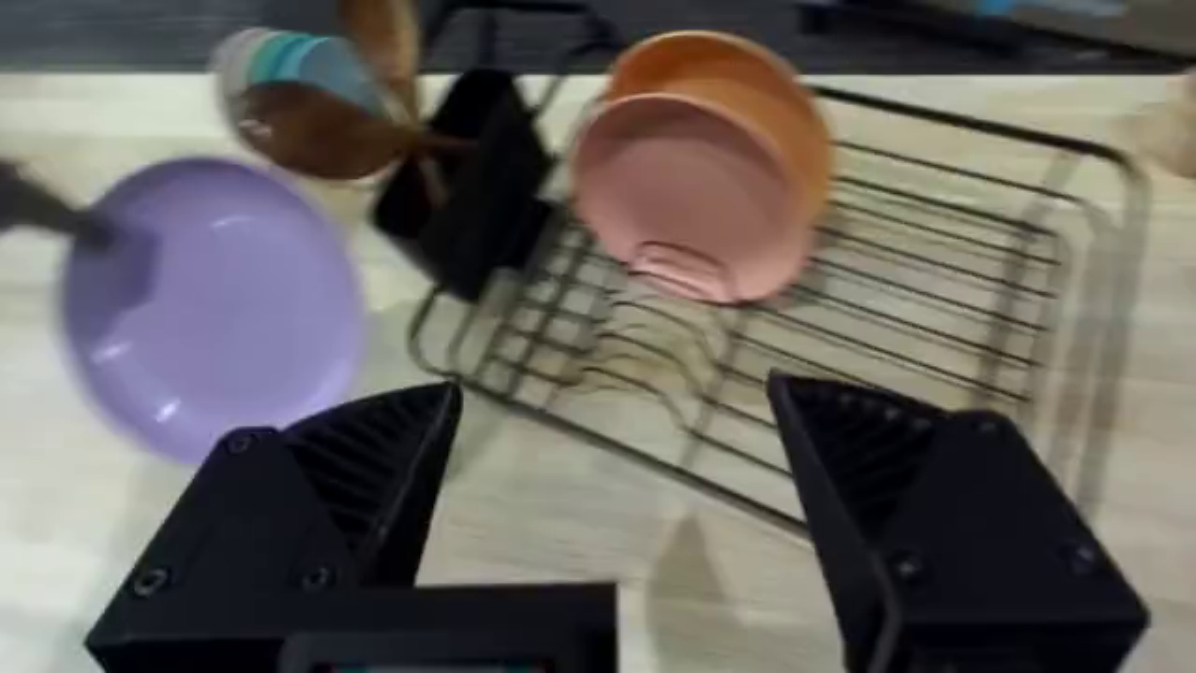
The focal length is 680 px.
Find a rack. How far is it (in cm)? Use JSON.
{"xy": [897, 356], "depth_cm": 49.3}
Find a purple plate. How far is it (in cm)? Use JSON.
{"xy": [213, 298], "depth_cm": 38.5}
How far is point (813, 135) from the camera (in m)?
0.438
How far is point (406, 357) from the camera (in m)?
0.564
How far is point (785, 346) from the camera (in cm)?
51.1
